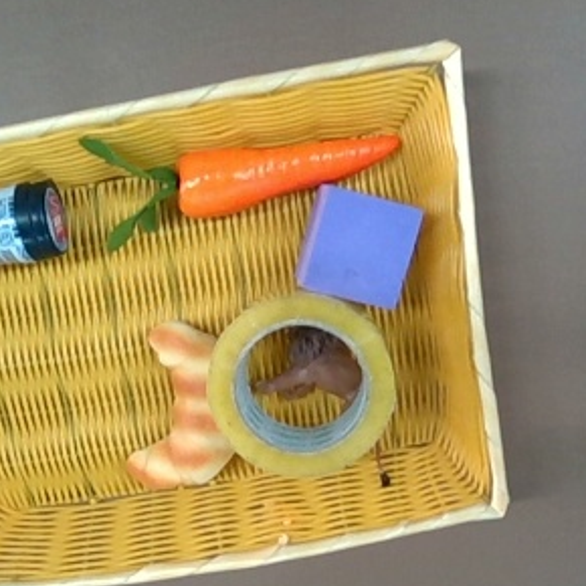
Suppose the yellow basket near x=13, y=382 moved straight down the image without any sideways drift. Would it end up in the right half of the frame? no
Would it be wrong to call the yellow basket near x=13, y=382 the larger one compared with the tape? no
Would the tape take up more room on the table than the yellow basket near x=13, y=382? no
